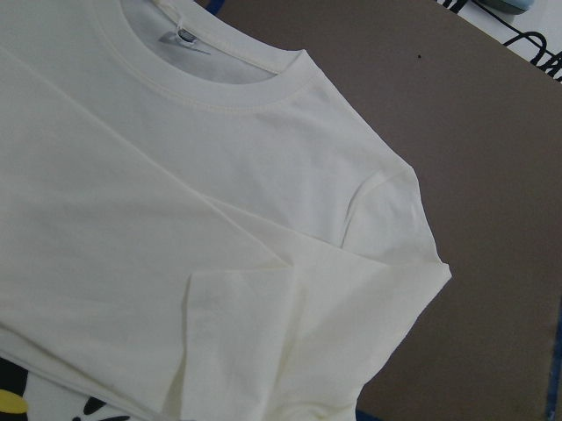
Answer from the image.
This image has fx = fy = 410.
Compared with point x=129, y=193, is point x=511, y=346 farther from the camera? yes
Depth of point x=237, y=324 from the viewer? about 0.279 m
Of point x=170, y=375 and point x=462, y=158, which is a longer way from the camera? point x=462, y=158
